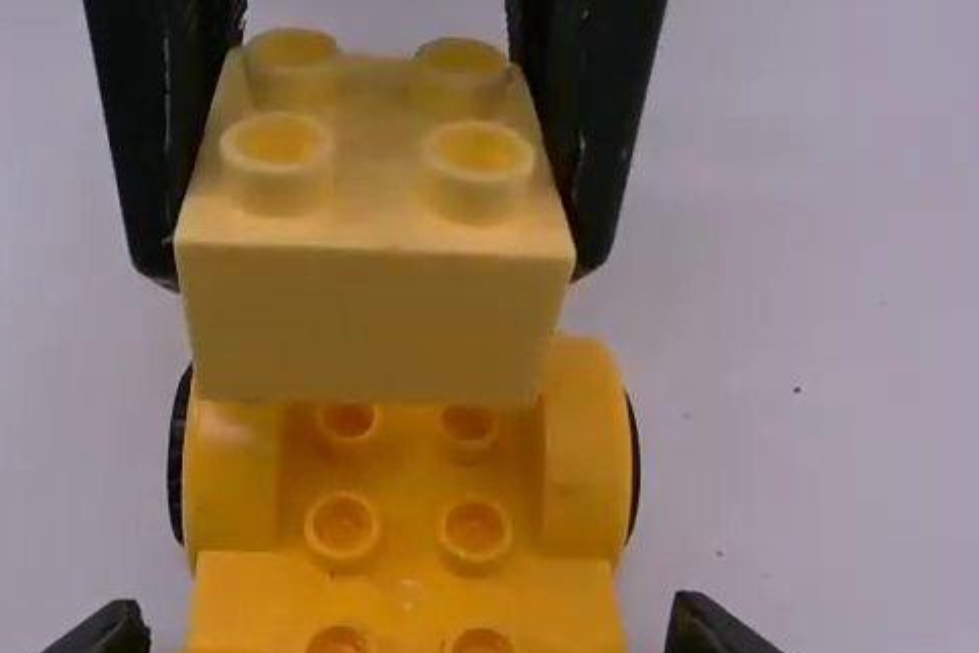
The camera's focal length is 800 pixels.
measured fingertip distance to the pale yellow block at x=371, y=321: 4.3 cm
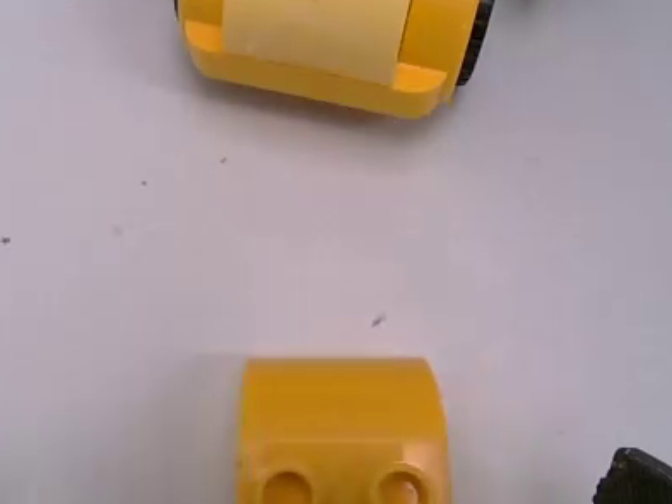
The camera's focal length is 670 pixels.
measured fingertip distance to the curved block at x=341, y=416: 1.5 cm
